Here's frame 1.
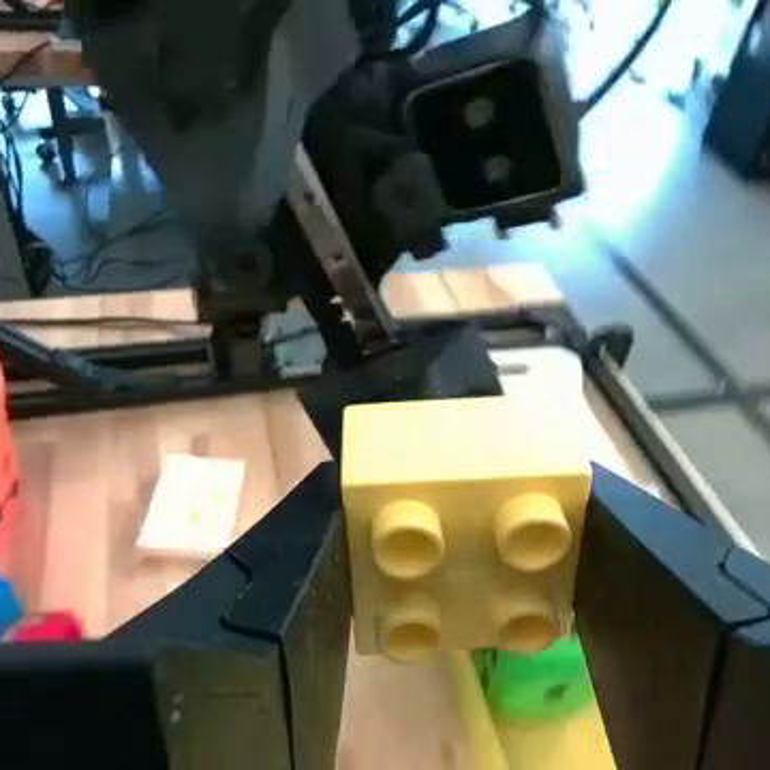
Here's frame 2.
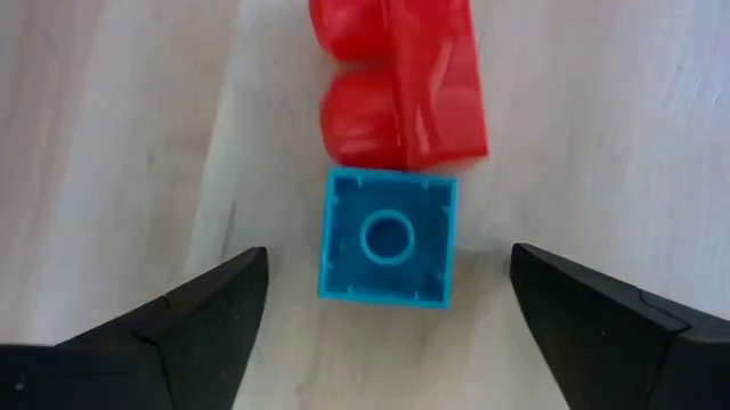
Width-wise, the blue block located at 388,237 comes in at 0.032 metres.
